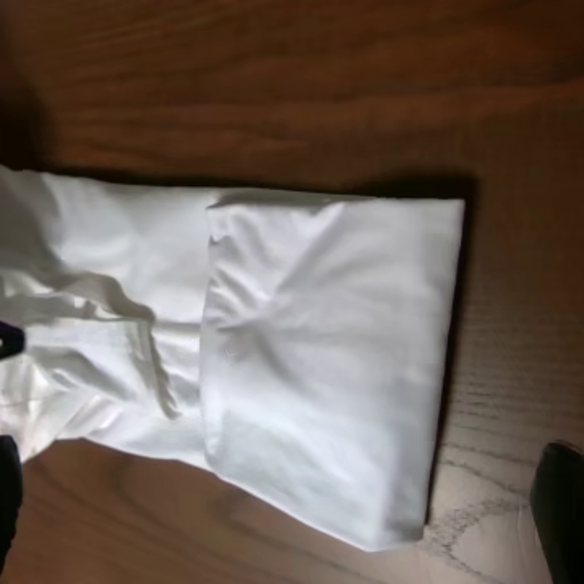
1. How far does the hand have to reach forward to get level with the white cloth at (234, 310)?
202 millimeters
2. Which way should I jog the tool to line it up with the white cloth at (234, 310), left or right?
Left
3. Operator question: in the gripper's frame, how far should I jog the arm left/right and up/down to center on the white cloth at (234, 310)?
Left 26 millimeters and down 67 millimeters
